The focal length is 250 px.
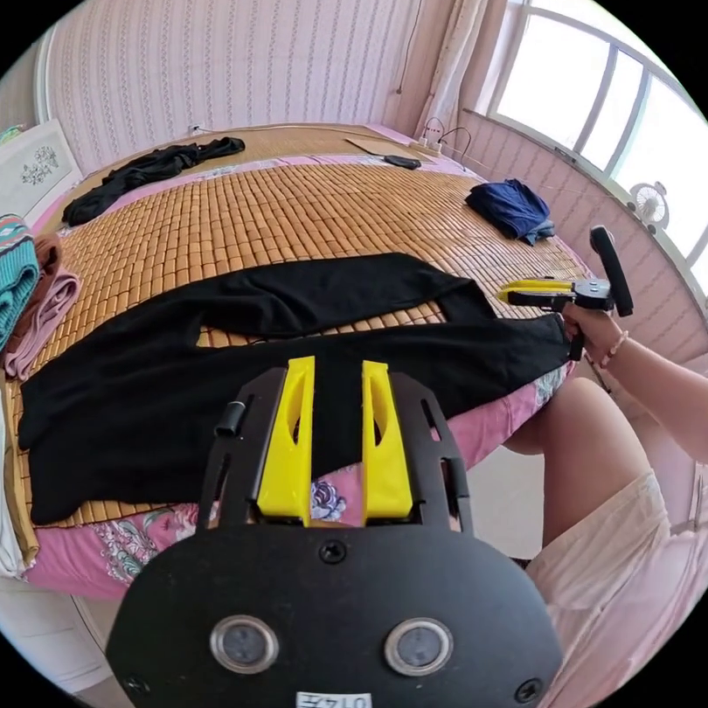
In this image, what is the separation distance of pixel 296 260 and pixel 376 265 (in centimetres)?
16.3

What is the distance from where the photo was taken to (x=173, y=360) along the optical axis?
296mm

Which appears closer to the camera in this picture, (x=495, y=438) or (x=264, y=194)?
(x=495, y=438)

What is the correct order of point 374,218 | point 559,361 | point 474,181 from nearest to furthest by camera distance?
point 559,361 → point 374,218 → point 474,181

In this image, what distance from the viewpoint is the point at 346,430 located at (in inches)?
11.67

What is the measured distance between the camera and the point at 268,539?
0.05 metres

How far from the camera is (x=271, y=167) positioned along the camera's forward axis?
2.418 feet

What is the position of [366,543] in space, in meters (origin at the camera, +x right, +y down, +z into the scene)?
(0.003, 0.044, 0.047)

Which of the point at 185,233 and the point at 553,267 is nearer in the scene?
the point at 185,233

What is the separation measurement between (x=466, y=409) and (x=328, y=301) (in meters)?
0.28

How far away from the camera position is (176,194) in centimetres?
57.3

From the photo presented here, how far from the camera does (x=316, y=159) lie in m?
0.83

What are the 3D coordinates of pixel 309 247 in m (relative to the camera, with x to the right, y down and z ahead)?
(-0.093, -0.228, 0.495)

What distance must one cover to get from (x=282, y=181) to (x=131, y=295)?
588 millimetres

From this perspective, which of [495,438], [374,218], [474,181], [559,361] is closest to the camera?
[495,438]

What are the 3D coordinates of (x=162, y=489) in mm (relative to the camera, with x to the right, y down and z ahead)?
(-229, 163, 211)

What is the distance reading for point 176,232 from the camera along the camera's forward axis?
0.46m

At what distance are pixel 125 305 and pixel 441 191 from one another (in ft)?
3.60

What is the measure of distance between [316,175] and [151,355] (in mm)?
786

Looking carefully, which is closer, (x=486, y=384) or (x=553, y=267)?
(x=486, y=384)

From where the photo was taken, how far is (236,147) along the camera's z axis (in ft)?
2.74

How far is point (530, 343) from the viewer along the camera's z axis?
45.5 centimetres

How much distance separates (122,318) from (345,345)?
0.40m
